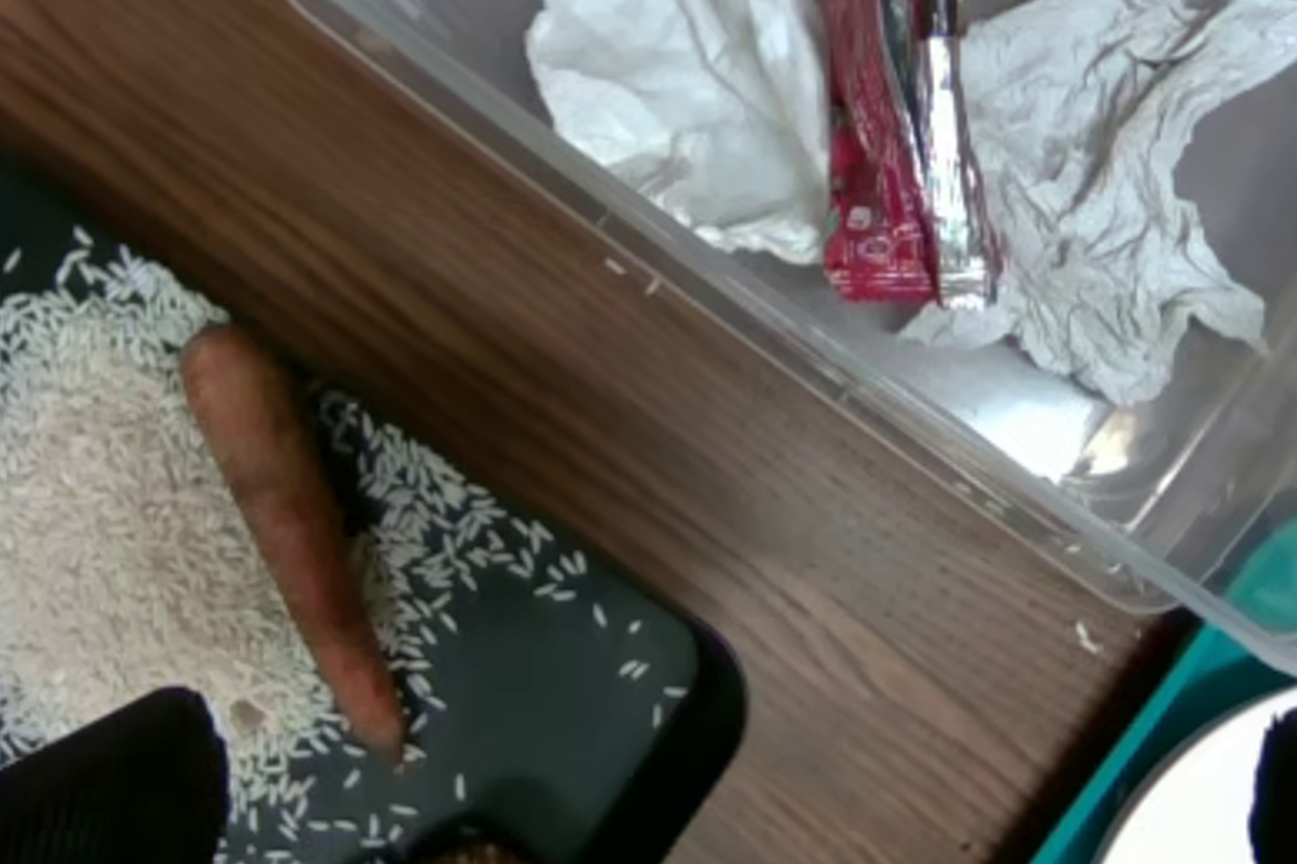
For the black tray at (588, 782), the stationary target, which direction must the carrot at (241, 391) be moved horizontally in the image?
right

Is the carrot at (241, 391) slimmer than 1 cm? Answer yes or no.
no

The black tray at (588, 782) is where the red wrapper at (878, 261) has to end up. Which way does it move, left or right?
left

The direction from the black tray at (588, 782) to the carrot at (241, 391) in the image: down or up?
up

To be placed on the black tray at (588, 782), does the red wrapper at (878, 261) have to go down or up in the frame?
down

